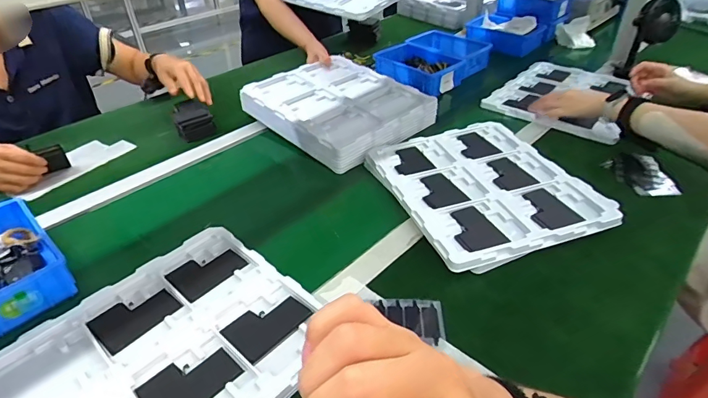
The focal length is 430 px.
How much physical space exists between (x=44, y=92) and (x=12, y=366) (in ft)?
2.36

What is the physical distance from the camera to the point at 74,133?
3.036 feet

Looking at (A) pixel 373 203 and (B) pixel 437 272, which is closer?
(B) pixel 437 272

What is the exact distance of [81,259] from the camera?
3.618ft

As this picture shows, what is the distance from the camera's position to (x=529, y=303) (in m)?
0.54

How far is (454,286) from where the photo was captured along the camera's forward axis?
0.56 m

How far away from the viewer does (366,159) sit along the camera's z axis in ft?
2.61

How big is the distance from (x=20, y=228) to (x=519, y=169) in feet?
2.62

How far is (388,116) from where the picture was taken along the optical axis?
845 mm

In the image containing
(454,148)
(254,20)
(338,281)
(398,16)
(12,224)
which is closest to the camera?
(338,281)

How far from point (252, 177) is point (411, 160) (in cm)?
42.6

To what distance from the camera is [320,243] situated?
1.04 metres

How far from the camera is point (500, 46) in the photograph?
125.7 centimetres

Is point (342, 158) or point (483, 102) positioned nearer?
point (342, 158)

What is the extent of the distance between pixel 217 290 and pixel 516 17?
1188 millimetres

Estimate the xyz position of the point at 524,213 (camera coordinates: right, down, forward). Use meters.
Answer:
(0.254, 0.022, 0.645)

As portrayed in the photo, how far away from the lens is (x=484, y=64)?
3.520 feet

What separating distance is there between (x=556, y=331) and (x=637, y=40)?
73.5 cm

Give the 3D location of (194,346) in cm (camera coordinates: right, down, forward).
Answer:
(-18.0, 16.6, 48.9)

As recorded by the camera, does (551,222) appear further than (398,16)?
No

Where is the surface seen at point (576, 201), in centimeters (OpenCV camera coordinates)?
(34.3, 0.4, 66.6)

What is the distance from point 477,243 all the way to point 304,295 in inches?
9.66

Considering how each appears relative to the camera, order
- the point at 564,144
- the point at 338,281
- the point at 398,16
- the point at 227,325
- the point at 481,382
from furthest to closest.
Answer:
the point at 398,16 > the point at 564,144 > the point at 338,281 > the point at 227,325 > the point at 481,382
